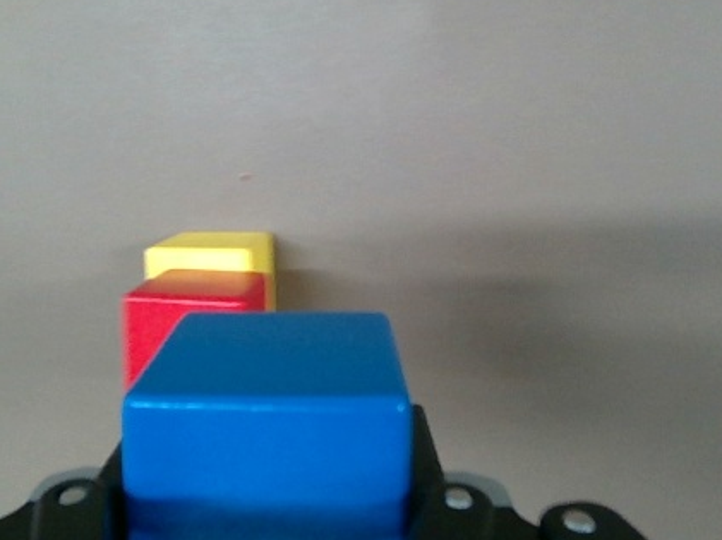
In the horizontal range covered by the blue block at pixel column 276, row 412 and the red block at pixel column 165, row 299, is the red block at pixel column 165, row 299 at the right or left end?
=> Left.
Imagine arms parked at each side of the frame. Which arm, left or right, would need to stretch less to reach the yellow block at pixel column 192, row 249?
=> Left.
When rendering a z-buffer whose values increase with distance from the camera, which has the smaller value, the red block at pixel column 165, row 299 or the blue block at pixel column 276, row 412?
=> The blue block.
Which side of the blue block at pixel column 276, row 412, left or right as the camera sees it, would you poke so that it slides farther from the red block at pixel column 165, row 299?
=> Left.
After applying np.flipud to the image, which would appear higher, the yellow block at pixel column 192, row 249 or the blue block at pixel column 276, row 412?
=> The blue block.
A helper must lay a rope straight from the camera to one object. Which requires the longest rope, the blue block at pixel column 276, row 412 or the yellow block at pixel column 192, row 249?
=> The yellow block.
